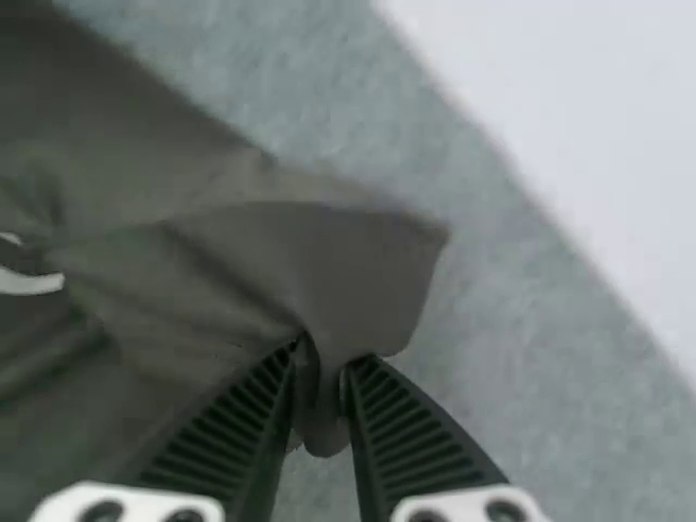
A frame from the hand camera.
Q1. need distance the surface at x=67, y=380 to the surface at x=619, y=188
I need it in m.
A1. Roughly 0.299 metres.

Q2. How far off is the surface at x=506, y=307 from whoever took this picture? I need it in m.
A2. I'd say 0.309 metres.

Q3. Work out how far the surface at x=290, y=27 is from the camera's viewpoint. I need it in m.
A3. 0.247 metres or so.

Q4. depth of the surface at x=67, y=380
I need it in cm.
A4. It's roughly 18.9 centimetres from the lens.

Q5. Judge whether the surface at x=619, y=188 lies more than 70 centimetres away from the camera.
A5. no

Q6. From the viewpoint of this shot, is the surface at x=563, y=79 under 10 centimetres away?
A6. no

